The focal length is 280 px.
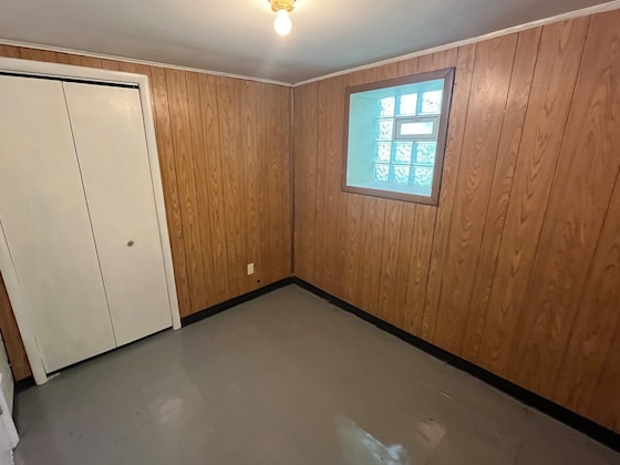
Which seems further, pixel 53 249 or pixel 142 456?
pixel 53 249

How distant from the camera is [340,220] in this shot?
8.73 ft

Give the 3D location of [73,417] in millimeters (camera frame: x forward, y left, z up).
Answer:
(1663, 1402, -1091)

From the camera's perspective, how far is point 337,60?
1.98m

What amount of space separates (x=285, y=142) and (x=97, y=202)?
167 cm

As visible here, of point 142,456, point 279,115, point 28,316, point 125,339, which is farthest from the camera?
point 279,115

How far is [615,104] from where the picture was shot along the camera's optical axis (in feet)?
4.36

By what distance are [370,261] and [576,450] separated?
1.54m

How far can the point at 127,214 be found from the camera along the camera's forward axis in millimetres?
2039

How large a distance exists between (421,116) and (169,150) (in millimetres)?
1933

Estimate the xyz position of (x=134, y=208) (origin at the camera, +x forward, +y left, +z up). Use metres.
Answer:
(2.06, 1.32, 0.18)

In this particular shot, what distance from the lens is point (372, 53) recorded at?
6.08 feet

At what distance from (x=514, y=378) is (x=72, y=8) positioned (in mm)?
3033

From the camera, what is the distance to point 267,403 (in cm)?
180

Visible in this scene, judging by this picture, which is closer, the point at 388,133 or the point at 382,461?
the point at 382,461

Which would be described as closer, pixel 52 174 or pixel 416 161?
pixel 52 174

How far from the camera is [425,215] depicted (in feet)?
6.78

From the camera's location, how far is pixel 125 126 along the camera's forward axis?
1896 millimetres

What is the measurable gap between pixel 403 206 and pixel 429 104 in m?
0.77

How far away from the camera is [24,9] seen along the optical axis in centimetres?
110

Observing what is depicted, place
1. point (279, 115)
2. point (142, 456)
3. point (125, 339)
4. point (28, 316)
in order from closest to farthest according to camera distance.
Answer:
point (142, 456), point (28, 316), point (125, 339), point (279, 115)

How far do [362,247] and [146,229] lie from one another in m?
1.78

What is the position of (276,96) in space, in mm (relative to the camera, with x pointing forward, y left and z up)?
(2639, 328, 1298)
